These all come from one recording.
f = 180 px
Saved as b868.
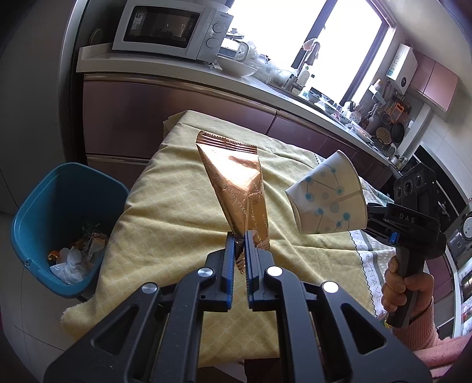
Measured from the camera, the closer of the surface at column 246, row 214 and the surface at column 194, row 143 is the surface at column 246, row 214.
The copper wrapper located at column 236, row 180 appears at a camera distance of 131 millimeters.
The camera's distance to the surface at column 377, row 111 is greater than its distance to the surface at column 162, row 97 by 853 millimeters.
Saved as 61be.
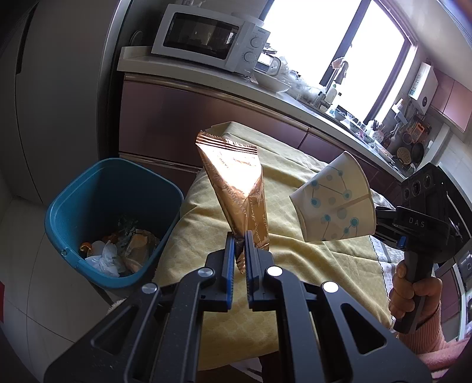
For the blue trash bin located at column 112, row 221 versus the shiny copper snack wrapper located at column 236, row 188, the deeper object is the blue trash bin.
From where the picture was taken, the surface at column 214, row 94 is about 523 millimeters away.
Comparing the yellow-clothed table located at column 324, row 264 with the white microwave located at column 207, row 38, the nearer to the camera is the yellow-clothed table.
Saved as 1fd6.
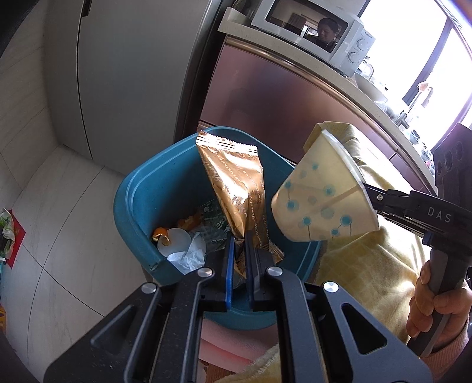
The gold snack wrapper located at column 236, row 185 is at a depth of 131 millimeters.
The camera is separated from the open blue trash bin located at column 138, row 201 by 168 millimeters.
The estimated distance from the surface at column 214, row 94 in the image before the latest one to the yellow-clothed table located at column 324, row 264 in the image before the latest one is 549 millimeters.
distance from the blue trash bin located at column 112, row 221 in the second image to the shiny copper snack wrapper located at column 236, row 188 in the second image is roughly 345 millimeters
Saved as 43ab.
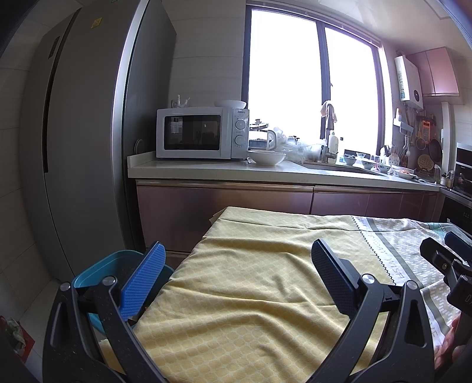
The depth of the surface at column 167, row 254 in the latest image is 733 millimeters.
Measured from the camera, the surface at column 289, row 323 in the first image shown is 46 millimeters away.
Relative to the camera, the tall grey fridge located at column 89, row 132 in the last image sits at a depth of 483 millimeters.
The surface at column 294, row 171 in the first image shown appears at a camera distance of 372 millimeters.
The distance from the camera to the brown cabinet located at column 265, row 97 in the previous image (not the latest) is 503 millimeters.
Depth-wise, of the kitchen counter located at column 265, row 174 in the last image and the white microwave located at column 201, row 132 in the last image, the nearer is the kitchen counter.
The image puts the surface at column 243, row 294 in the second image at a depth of 149 millimeters.
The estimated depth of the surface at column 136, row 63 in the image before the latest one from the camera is 381 millimeters.
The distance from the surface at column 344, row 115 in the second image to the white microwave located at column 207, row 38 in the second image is 1169 millimeters.
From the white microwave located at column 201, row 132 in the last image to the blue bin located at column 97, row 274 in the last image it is 701 millimeters.
